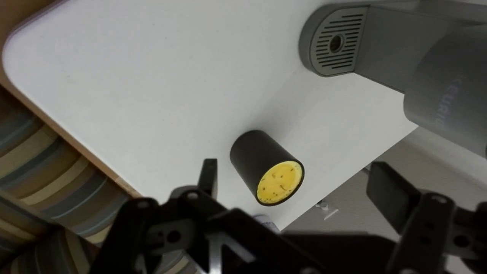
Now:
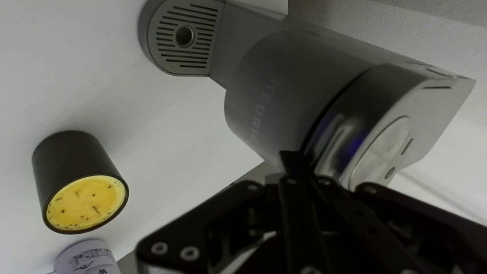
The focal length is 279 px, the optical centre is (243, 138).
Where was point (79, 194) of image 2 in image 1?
[274, 176]
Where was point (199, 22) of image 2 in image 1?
[347, 28]
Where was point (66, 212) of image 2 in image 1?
[265, 190]
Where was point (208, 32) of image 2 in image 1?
[354, 35]
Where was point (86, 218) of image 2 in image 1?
[276, 194]
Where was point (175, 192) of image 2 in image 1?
[318, 176]
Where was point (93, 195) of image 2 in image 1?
[281, 176]
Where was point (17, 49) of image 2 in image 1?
[226, 78]
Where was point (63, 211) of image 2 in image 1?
[264, 188]
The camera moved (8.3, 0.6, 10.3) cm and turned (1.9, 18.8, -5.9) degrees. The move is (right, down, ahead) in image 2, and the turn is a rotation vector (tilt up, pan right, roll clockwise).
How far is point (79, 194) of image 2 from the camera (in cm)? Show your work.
Match in image 1: (274, 176)
Lens distortion: small
With the camera's turn undone = (274, 176) rotated by (-1.9, -18.8, 5.9) degrees = (177, 185)
Parallax in x = 177 - 79 = 98 px
Pixels from centre = 177 - 243 = -66 px
Depth = (focal length * move right - pixels from centre * move ahead) / parallax = (279 * 8.3 - (-66) * 10.3) / 98 = (2315.7 - (-679.8)) / 98 = 2995.5 / 98 = 30.6 cm
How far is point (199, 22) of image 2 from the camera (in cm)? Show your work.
Match in image 1: (347, 28)
Lens distortion: small
With the camera's turn undone = (347, 28) rotated by (-1.9, -18.8, 5.9) degrees = (260, 51)
Parallax in x = 260 - 199 = 61 px
Pixels from centre = 260 - 243 = 17 px
Depth = (focal length * move right - pixels from centre * move ahead) / parallax = (279 * 8.3 - 17 * 10.3) / 61 = (2315.7 - 175.1) / 61 = 2140.6 / 61 = 35.1 cm
